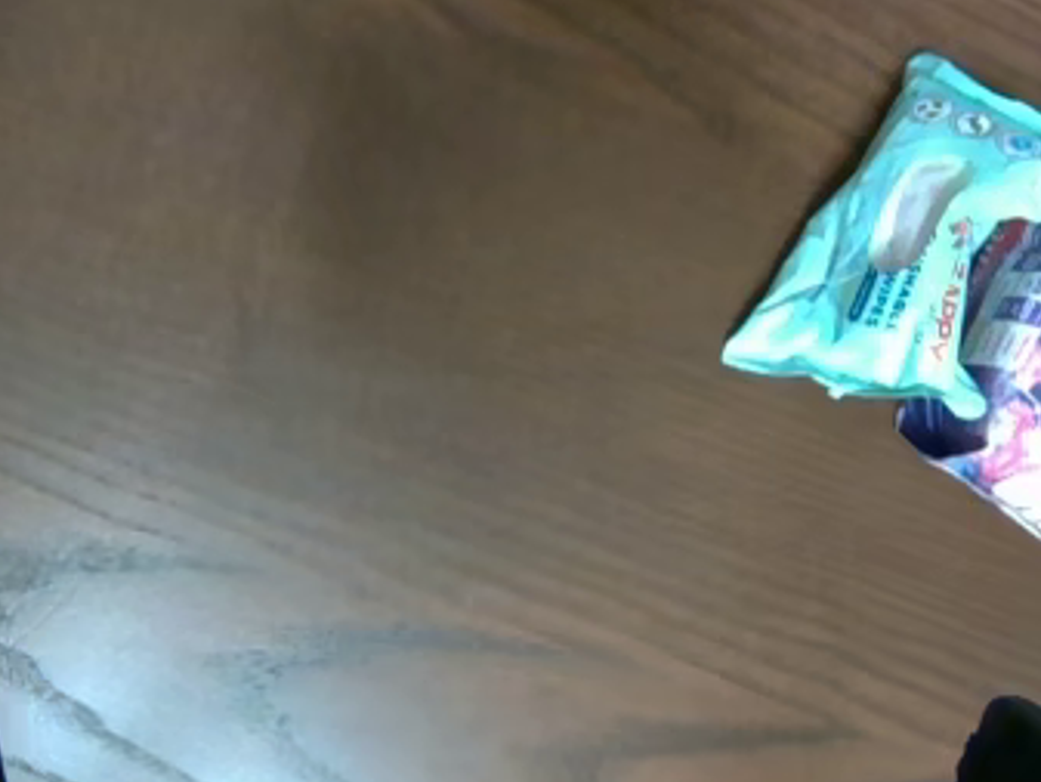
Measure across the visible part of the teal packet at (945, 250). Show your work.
Real size ≈ 10.5 cm
Opposite edges: (853, 394), (1034, 113)
Size in the image = √((1034 - 853)² + (394 - 113)²) = 334 px
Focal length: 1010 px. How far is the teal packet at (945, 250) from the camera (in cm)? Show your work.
Depth = focal length × real size / size in the image = 1010 × 10.5 / 334 = 31.8 cm
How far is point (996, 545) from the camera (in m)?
0.37
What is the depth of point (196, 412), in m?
0.31
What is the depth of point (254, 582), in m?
0.32
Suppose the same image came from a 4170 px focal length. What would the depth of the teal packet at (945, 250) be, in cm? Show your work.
Depth = focal length × real size / size in the image = 4170 × 10.5 / 334 = 131.1 cm
